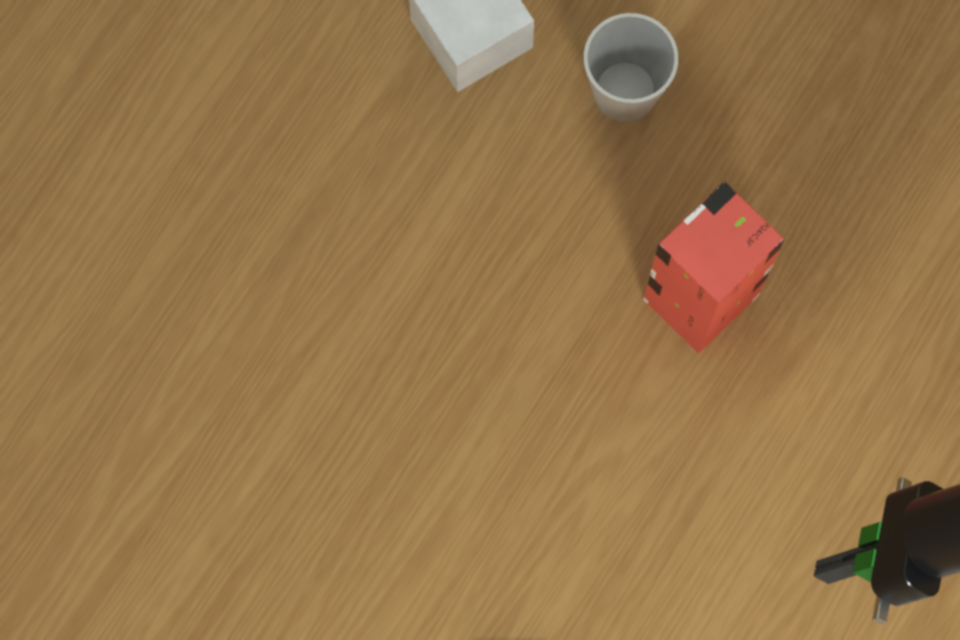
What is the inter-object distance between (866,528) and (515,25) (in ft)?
1.852

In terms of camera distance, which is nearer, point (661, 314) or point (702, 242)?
point (702, 242)

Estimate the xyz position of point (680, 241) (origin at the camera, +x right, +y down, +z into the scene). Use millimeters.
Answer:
(152, -60, 1856)

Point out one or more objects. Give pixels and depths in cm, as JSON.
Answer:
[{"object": "box", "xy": [712, 266], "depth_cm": 185.1}]

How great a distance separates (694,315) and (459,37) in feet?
1.001

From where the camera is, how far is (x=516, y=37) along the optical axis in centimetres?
202.9

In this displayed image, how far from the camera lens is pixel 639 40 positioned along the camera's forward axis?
6.666 ft

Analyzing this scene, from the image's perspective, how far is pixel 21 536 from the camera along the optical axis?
6.517 ft

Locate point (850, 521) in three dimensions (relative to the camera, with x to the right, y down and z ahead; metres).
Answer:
(0.301, 0.164, 1.987)

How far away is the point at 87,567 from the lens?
1.980 metres

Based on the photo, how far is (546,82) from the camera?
2.074 meters

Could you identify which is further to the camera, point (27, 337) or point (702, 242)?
point (27, 337)

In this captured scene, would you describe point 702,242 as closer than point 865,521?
Yes

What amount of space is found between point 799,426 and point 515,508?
243 millimetres

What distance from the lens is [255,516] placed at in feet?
6.527

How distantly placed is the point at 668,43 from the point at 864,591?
1.550 ft

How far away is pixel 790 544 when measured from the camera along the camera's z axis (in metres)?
1.983

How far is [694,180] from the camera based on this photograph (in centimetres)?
205.4
